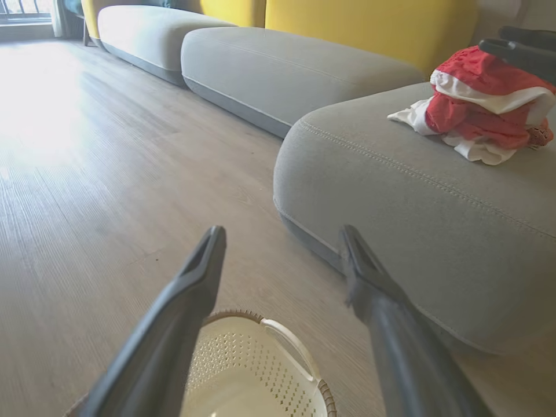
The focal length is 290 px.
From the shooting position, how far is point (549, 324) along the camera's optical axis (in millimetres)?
389

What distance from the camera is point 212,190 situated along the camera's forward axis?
940 millimetres

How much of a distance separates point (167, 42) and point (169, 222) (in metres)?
1.275

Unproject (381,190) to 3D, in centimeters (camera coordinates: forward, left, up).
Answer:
(48.0, -17.7, 3.1)

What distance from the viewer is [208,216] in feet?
2.752

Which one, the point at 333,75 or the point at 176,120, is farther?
the point at 176,120

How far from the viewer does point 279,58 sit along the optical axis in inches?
42.94

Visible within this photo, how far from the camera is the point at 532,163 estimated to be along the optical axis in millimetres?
434

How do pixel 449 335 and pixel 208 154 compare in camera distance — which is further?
pixel 208 154

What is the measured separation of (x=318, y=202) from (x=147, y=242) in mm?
453

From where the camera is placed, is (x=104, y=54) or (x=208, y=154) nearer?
(x=208, y=154)

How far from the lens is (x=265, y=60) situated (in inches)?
44.37

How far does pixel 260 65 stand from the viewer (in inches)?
45.13

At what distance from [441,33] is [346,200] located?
106.5 centimetres

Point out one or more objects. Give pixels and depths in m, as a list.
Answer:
- clothing (483,104): 0.392 m
- grey seat (443,185): 0.420 m
- basket (246,371): 0.488 m

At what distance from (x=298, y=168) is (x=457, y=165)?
0.960ft

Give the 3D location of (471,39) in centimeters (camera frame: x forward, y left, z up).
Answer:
(118.6, -86.8, 75.9)

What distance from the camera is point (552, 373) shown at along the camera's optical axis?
21.37 inches
